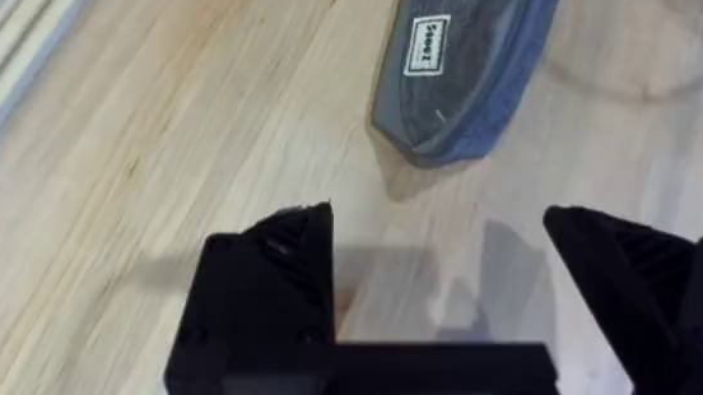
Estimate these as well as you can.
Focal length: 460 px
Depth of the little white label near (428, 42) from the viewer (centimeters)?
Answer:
24.6 centimeters
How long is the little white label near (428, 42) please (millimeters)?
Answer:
33 millimeters
